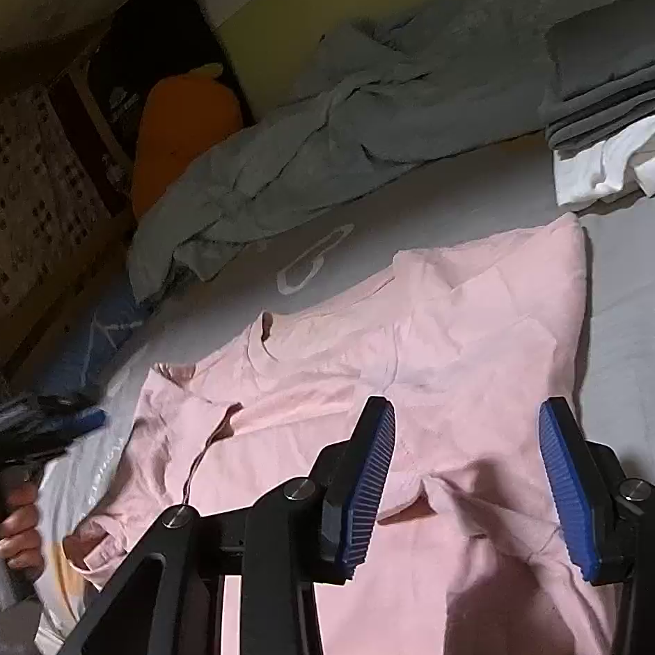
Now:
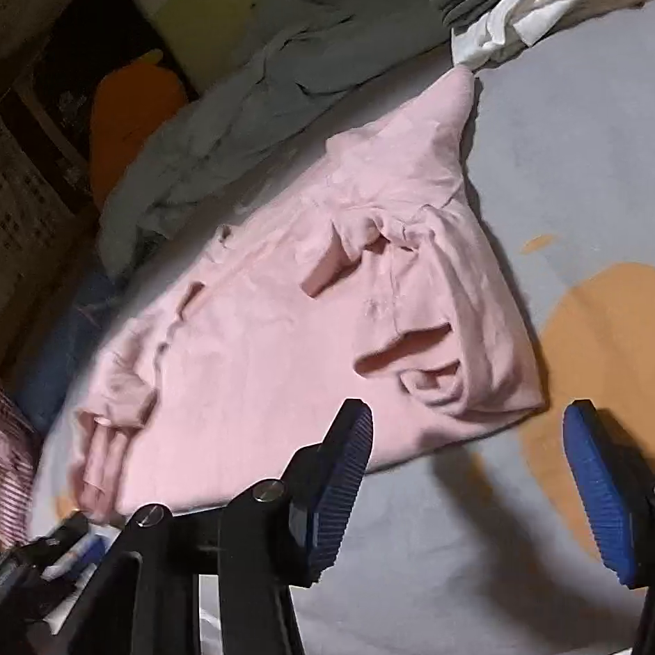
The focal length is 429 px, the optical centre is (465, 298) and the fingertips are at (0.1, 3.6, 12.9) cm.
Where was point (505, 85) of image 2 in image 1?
[621, 261]
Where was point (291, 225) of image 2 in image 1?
[349, 382]
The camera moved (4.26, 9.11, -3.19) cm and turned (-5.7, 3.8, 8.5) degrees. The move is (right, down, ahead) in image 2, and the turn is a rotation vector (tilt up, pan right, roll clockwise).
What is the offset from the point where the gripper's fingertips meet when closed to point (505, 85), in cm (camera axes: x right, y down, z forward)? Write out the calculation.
In image 1: (621, 261)
Lens distortion: too large to triangulate
Depth ≈ 27.1 cm
Right of the camera ≈ 2.8 cm
Down from the camera ≈ -14.8 cm
Offset = (right, down, depth) − fingertips = (2.8, -14.8, 27.1) − (0.1, 3.6, 12.9) = (2.7, -18.4, 14.2) cm
Between the fingers? no
